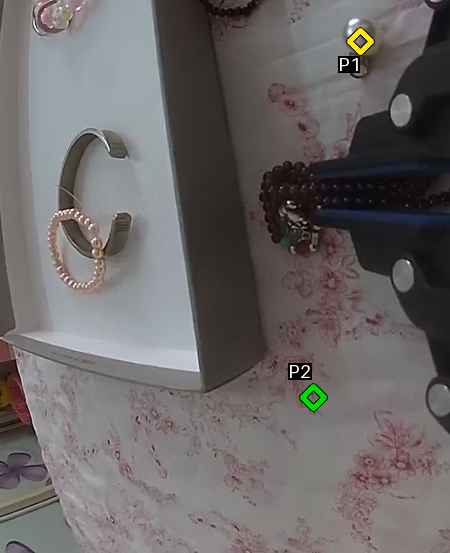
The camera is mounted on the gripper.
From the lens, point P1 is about 0.100 metres away.
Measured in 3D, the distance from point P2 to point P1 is 0.122 metres.
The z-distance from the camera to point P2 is 0.143 metres.
